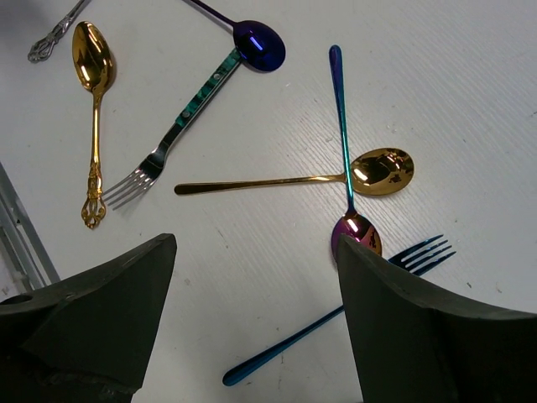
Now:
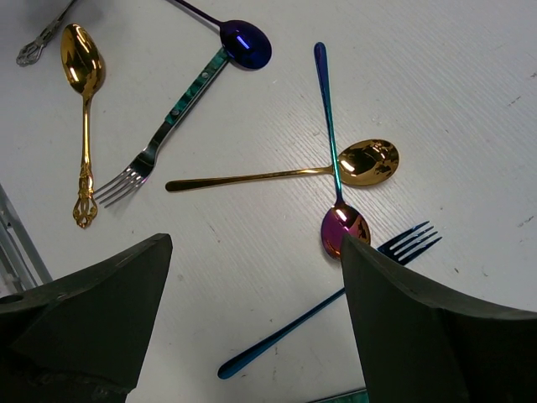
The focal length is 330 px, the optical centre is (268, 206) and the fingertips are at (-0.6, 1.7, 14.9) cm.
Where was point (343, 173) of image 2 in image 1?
[356, 182]
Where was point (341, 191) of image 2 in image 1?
[353, 200]
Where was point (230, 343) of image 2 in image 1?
[235, 350]
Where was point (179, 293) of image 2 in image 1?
[185, 298]
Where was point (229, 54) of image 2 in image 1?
[242, 55]
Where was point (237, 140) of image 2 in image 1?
[247, 144]
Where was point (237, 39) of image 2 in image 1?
[251, 40]
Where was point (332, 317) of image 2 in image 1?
[341, 327]
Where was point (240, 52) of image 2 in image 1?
[253, 53]
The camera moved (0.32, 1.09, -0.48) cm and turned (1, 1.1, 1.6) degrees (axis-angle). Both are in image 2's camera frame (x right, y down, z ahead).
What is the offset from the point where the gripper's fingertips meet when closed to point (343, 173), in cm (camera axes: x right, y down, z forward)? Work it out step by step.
In image 1: (356, 182)
Lens distortion: small
Without the rotation = (356, 182) rotated by (-1, -1.1, -1.6) degrees = (349, 186)
Disparity in y = 186 − 173 = 13 px
Pixels from centre = 186 − 206 = -20 px
Depth = (focal length × move down − pixels from centre × move ahead) / disparity = (330 × 1.09 − (-20) × (-0.48)) / 13 = (359.7 − 9.6) / 13 = 350.1 / 13 = 26.9 cm
Right of the camera = (x − centre x) × depth / focal length = (343 − 268) × 26.9 / 330 = 6.1 cm
Down from the camera = (y − centre y) × depth / focal length = (173 − 206) × 26.9 / 330 = -2.7 cm
From the fingertips = (right, down, depth) − fingertips = (6.1, -2.7, 26.9) − (-0.6, 1.7, 14.9) = (6.7, -4.4, 12.0) cm
Between the fingers? no
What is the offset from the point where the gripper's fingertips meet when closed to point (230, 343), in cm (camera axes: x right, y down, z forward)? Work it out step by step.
In image 1: (235, 350)
Lens distortion: small
Without the rotation = (235, 350) rotated by (-1, -1.1, -1.6) degrees = (232, 358)
Disparity in y = 358 − 343 = 15 px
Pixels from centre = 358 − 206 = 152 px
Depth = (focal length × move down − pixels from centre × move ahead) / disparity = (330 × 1.09 − 152 × (-0.48)) / 15 = (359.7 − (-72.96)) / 15 = 432.66 / 15 = 28.8 cm
Right of the camera = (x − centre x) × depth / focal length = (230 − 268) × 28.8 / 330 = -3.3 cm
Down from the camera = (y − centre y) × depth / focal length = (343 − 206) × 28.8 / 330 = 12.0 cm
From the fingertips = (right, down, depth) − fingertips = (-3.3, 12.0, 28.8) − (-0.6, 1.7, 14.9) = (-2.7, 10.3, 13.9) cm
Between the fingers? no
